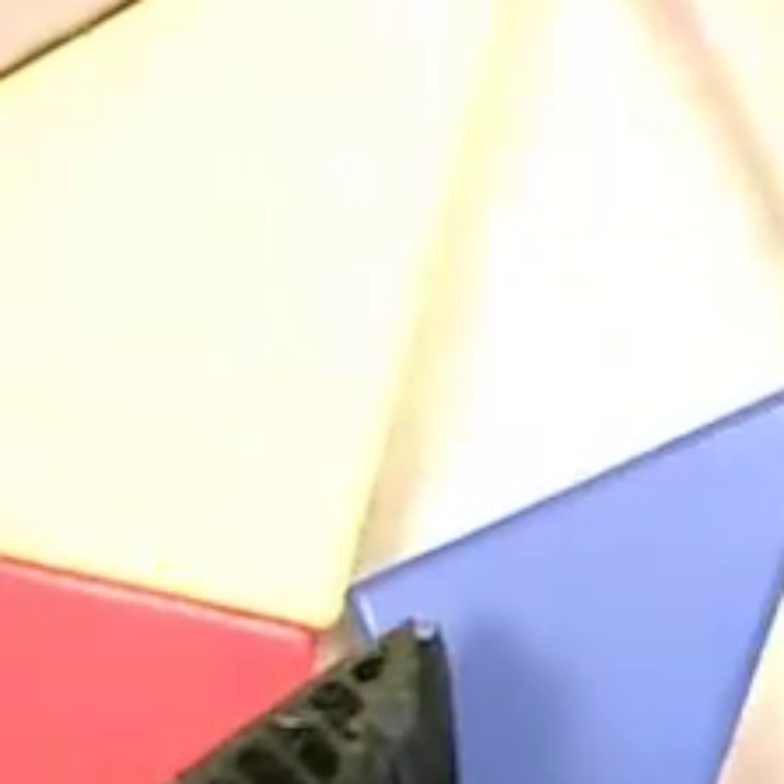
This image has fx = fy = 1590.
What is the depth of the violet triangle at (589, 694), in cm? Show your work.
Actual span ≈ 3.7 cm
Endpoints: (350, 608), (728, 744)
Span in the image = √((728 − 350)² + (744 − 608)²) = 402 px
Distance = focal length × actual span ÷ span in the image = 1590 × 3.7 ÷ 402 = 14.6 cm
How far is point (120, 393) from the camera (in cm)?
13.6
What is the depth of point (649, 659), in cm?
14.3
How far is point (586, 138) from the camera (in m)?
0.140
